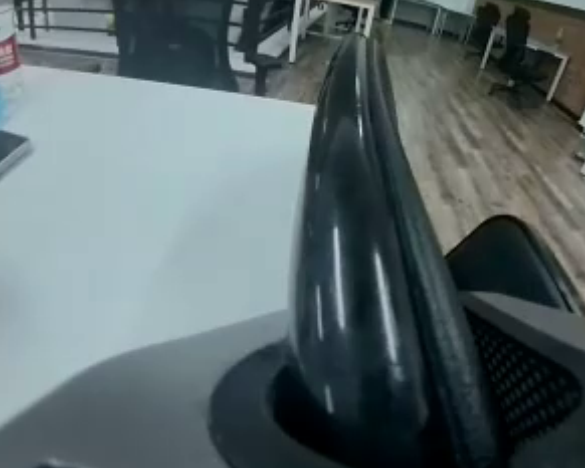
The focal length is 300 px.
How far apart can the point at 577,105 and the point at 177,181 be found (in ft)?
14.217

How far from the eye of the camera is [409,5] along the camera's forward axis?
4.443m

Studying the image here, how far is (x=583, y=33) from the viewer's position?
2012 millimetres

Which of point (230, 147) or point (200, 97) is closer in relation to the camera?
point (230, 147)

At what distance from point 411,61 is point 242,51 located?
239.3 centimetres

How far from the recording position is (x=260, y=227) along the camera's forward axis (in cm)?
30.6

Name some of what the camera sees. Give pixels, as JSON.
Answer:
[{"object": "curved backrest", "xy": [348, 229]}]

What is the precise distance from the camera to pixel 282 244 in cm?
29.3

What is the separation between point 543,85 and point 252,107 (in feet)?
15.796

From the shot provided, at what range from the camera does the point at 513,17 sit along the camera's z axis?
2.306 metres

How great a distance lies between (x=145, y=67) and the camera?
1.152 m

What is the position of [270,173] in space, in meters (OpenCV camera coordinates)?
(-0.027, -0.068, 0.360)

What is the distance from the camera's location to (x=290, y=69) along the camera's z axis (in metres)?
2.744

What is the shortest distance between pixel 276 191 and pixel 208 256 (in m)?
0.102

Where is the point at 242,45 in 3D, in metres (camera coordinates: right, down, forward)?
(-0.562, -1.634, 2.515)

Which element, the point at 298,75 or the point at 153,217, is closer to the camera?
the point at 153,217

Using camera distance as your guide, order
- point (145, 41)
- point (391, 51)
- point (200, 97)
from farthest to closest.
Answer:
point (391, 51) → point (145, 41) → point (200, 97)

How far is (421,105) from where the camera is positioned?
239.0 cm
